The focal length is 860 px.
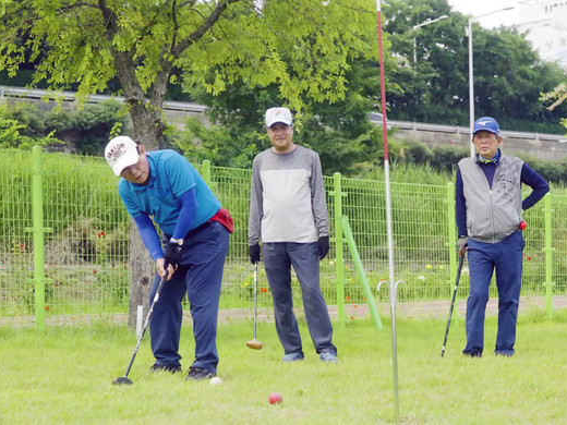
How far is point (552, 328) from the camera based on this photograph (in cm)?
1004

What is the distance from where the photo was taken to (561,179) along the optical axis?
3792 centimetres

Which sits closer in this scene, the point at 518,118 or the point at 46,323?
the point at 46,323

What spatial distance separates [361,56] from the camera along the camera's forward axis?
21098 mm

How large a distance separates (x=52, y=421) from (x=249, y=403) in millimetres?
1131

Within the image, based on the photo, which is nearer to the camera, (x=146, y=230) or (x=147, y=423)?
(x=147, y=423)

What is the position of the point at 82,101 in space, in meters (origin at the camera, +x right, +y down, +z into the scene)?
(-2.14, -1.18, 9.15)

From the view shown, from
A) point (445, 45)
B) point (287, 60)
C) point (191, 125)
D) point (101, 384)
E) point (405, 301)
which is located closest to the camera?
point (101, 384)

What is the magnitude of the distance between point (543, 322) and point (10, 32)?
7.33m

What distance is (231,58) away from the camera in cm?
962

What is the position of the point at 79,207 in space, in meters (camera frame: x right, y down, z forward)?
(-2.01, -0.05, 8.45)

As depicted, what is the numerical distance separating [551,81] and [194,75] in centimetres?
4453

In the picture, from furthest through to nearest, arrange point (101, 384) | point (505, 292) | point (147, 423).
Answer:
1. point (505, 292)
2. point (101, 384)
3. point (147, 423)

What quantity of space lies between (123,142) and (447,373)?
2.76 metres

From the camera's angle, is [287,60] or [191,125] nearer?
[287,60]

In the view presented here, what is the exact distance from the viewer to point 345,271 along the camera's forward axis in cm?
1038

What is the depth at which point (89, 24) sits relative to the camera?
29.0ft

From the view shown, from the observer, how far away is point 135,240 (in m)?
8.67

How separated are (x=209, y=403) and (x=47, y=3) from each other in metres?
4.54

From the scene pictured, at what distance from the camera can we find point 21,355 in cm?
677

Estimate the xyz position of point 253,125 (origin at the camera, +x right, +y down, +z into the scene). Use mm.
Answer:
(-768, -2219, 21974)

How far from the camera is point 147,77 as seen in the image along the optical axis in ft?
32.5

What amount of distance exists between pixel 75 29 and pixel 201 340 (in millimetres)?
4292
